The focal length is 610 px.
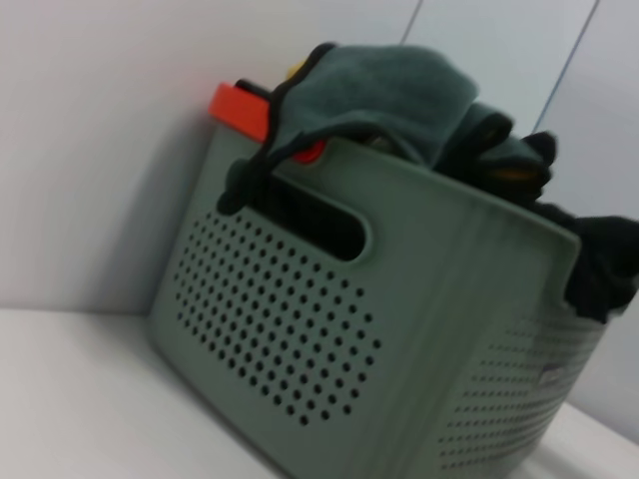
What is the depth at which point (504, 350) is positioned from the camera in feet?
1.124

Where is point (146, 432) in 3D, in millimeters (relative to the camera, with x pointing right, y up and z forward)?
(-93, -106, 343)

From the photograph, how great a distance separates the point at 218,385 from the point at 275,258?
91 millimetres

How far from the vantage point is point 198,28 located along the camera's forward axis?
0.388 meters

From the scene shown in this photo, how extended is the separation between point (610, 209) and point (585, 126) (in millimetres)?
120

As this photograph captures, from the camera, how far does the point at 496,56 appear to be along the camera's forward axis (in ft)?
2.192

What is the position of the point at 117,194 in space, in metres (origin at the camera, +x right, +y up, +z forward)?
(-0.131, 0.033, 0.411)

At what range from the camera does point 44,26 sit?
32.1 centimetres

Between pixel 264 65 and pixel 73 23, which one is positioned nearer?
pixel 73 23

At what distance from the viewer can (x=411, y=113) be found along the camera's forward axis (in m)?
0.337

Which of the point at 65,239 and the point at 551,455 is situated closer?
the point at 65,239

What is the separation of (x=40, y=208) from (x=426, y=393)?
0.261m

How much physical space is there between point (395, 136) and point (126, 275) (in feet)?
0.793

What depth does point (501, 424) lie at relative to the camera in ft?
1.294

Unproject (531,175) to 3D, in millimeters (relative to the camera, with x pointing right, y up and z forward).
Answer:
(122, 38, 342)

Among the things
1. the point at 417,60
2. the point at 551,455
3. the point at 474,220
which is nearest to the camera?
the point at 474,220

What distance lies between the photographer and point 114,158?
0.397 m

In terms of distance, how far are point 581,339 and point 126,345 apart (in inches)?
12.77

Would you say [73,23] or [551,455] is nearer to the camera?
[73,23]

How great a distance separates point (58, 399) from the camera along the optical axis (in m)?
0.338

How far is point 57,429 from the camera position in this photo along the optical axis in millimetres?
313

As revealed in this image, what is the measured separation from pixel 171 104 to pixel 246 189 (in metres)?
0.102

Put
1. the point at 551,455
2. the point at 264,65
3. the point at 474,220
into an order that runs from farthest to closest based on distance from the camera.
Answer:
the point at 551,455 → the point at 264,65 → the point at 474,220
